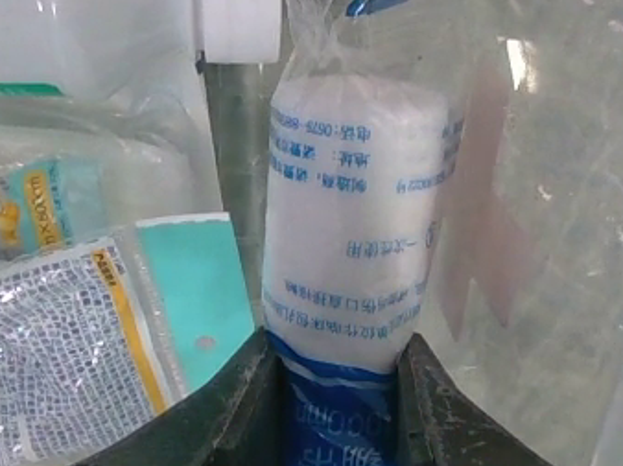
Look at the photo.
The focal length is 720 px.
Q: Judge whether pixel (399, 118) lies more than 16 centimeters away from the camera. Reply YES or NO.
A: NO
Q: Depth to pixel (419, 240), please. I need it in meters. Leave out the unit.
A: 0.12
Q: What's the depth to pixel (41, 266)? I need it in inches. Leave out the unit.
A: 6
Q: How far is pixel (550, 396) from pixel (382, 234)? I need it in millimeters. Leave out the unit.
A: 163
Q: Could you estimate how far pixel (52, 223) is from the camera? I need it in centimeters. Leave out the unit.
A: 17
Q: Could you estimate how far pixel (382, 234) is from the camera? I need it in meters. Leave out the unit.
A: 0.12
